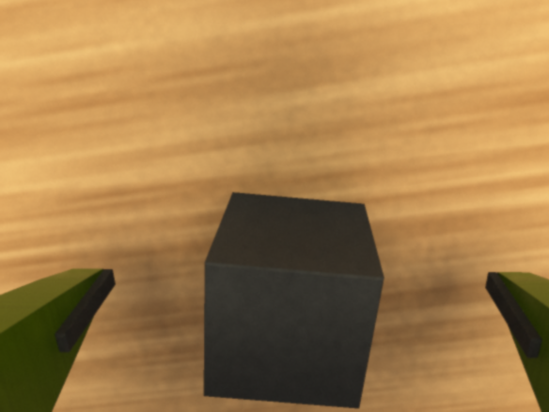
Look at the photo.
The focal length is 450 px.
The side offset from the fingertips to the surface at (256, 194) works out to 1.2 centimeters left.
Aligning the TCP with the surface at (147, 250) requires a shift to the left.
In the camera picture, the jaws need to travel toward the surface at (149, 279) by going down.
